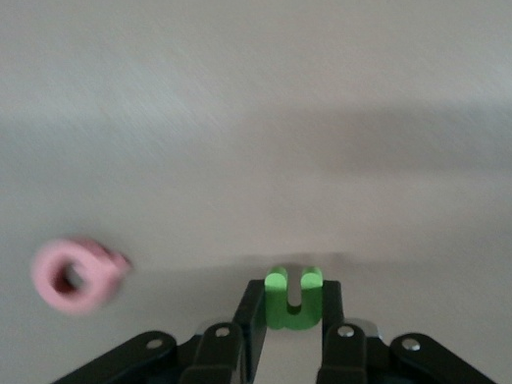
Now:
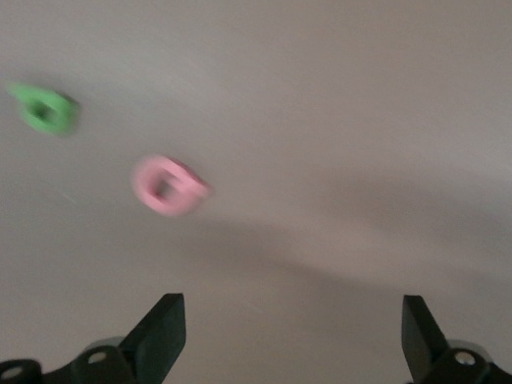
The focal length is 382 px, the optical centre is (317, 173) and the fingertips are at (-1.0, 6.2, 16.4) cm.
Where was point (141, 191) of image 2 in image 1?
[41, 291]
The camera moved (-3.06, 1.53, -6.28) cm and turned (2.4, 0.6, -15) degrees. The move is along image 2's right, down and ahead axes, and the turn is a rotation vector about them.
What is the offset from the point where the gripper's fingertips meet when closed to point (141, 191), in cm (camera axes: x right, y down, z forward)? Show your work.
In image 1: (41, 291)
Lens distortion: small
With the camera's turn undone = (41, 291) rotated by (-2.4, -0.6, 15) degrees = (8, 232)
Parallax in x = 8 - 141 = -133 px
Pixels from centre = 8 - 317 = -309 px
Depth = (focal length * move right - pixels from centre * move ahead) / parallax = (382 * (-3.06) - (-309) * (-6.28)) / (-133) = (-1168.92 - 1940.52) / (-133) = -3109.44 / (-133) = 23.4 cm
Right of the camera = (x - centre x) * depth / focal length = (141 - 317) * 23.4 / 382 = -10.8 cm
Down from the camera = (y - centre y) * depth / focal length = (191 - 173) * 23.4 / 382 = 1.1 cm
From the fingertips = (right, down, depth) - fingertips = (-10.8, 1.1, 23.4) - (-1.0, 6.2, 16.4) = (-9.8, -5.1, 7.0) cm
Between the fingers? no
